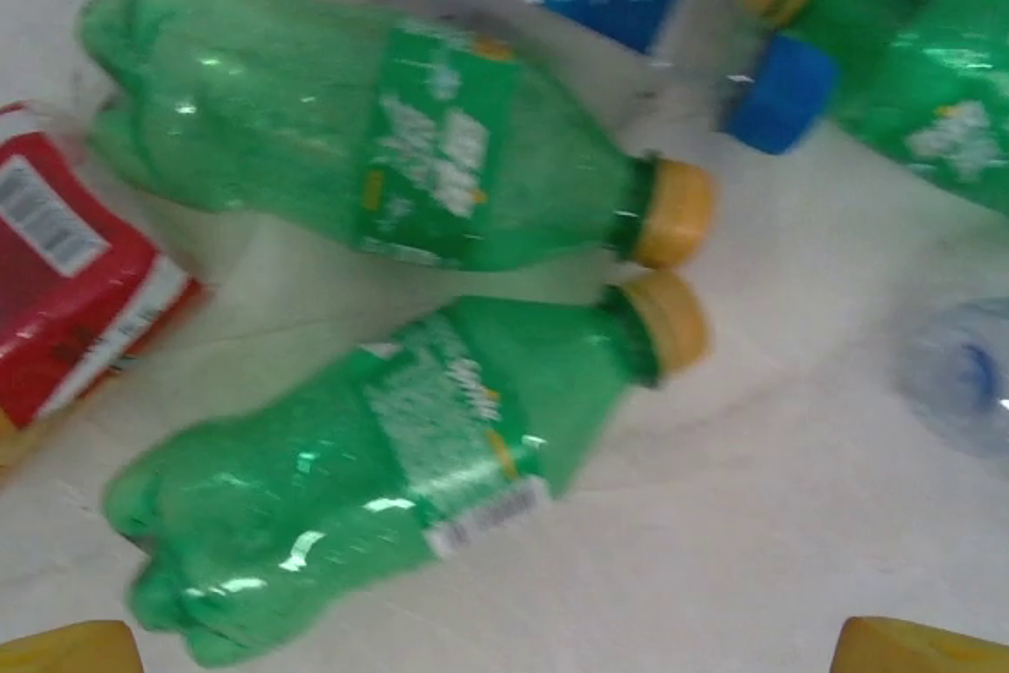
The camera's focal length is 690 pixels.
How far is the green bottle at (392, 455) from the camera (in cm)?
17.4
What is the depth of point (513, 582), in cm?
22.3
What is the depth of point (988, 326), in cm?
19.9
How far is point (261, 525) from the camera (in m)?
0.163
